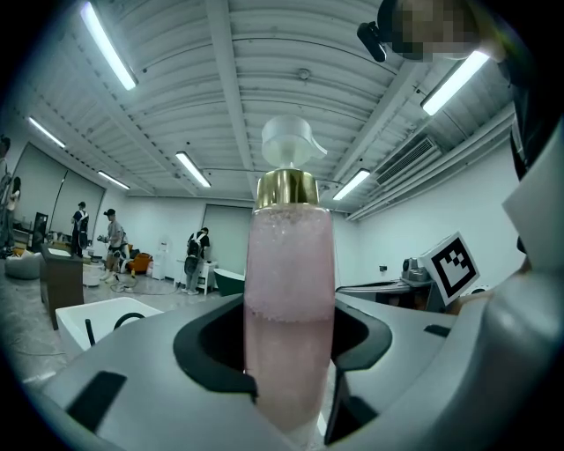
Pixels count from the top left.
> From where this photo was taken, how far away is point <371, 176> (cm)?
237.9
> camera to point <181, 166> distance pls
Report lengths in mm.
2507
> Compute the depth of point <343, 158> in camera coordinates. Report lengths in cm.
204.8
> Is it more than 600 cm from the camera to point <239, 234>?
no
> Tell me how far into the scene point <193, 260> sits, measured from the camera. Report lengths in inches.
106.0
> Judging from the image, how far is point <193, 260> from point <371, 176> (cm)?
432.3
